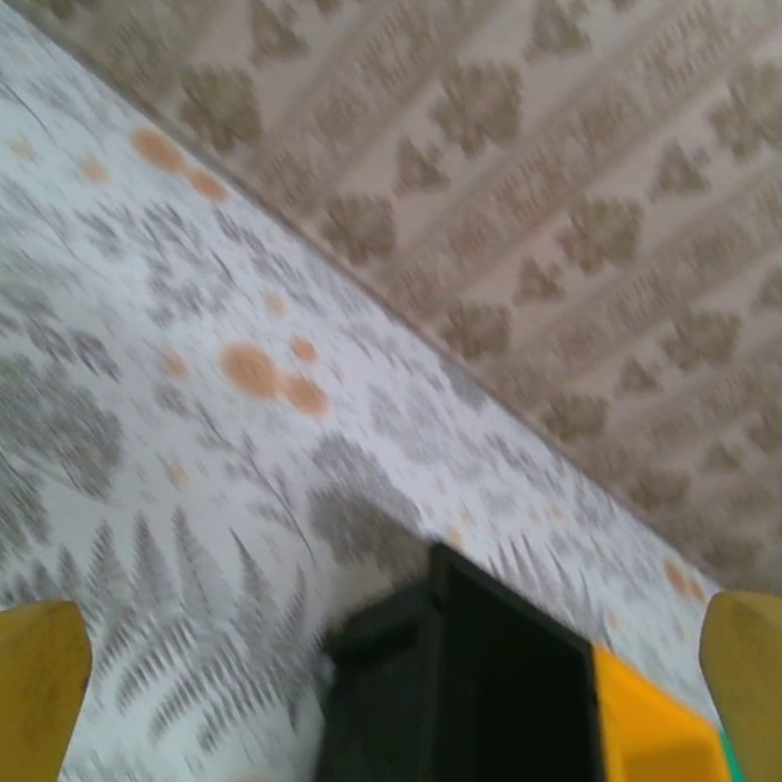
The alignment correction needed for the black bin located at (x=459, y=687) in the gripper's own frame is 4.2 cm to the right and 24.3 cm down.
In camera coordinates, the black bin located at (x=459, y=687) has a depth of 36.8 cm.
